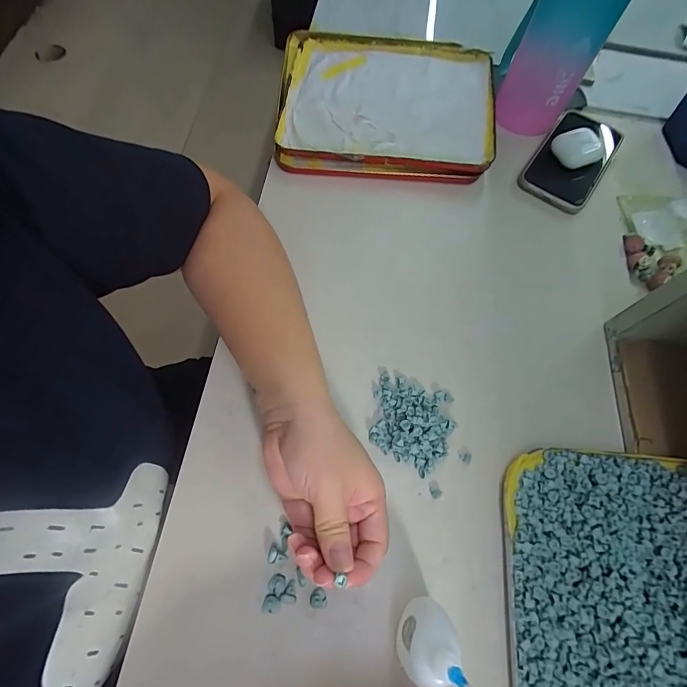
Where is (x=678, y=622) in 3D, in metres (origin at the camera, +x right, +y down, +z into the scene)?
(0.231, 0.192, 0.274)

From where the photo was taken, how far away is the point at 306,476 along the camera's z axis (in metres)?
0.253

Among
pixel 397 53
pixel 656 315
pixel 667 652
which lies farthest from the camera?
pixel 397 53

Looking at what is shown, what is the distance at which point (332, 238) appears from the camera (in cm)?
49.2

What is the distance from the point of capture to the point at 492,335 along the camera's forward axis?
19.98 inches

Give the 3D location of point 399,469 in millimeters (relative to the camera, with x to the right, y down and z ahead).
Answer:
(46, 104, 329)

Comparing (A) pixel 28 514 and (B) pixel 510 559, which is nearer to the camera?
(A) pixel 28 514

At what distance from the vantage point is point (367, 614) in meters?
0.286

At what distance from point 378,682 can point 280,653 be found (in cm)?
6.9

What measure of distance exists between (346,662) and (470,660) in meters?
0.090

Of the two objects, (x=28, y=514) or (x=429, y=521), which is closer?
(x=28, y=514)

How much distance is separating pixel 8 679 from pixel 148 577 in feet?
0.304

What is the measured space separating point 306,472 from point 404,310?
0.319 m

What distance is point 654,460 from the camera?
323 mm

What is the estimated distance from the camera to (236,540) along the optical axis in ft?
1.010

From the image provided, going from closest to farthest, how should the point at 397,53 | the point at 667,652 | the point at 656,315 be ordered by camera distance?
the point at 667,652 < the point at 656,315 < the point at 397,53

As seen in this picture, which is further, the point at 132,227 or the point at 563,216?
the point at 563,216

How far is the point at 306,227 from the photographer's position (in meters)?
0.491

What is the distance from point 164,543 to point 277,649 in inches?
4.39

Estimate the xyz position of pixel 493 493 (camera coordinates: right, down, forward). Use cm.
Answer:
(12.1, 12.1, 32.1)

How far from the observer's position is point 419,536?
1.035ft

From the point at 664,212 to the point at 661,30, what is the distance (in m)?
0.370

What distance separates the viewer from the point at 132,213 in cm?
32.9
